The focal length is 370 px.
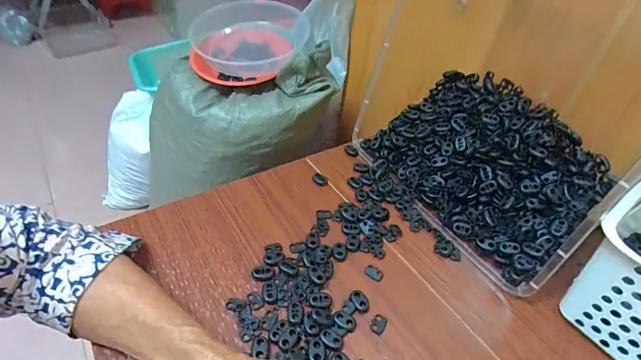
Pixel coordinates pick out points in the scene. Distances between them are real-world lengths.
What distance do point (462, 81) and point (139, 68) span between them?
1.036 m

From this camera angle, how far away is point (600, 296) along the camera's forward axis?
1.060ft

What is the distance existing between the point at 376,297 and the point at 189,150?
1.595ft

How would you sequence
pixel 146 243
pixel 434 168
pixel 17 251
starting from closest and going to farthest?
pixel 17 251
pixel 146 243
pixel 434 168

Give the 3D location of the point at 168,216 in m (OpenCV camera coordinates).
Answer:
(-0.177, 0.042, 0.428)

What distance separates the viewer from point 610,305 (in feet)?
1.046

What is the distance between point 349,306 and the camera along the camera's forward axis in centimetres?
34.8

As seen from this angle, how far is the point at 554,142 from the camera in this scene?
1.491 ft

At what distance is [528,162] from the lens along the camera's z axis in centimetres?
45.4

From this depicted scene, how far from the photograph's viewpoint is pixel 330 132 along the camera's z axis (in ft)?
3.718

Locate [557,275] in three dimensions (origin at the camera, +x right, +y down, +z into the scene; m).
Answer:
(0.246, 0.100, 0.382)

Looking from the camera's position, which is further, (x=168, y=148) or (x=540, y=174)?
(x=168, y=148)

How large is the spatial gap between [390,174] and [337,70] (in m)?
0.576

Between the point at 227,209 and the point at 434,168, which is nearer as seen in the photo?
the point at 227,209

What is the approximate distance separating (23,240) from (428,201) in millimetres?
410

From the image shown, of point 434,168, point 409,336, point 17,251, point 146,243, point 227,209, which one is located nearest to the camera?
point 17,251

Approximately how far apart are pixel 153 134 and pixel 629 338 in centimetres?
80.8

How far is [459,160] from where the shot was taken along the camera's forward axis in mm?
480

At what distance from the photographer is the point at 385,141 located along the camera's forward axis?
0.545 metres

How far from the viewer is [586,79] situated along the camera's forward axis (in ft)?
1.645

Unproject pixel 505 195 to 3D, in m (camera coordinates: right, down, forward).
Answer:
(0.222, 0.019, 0.442)

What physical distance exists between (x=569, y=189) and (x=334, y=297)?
0.302 meters

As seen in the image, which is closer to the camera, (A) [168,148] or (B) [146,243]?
(B) [146,243]
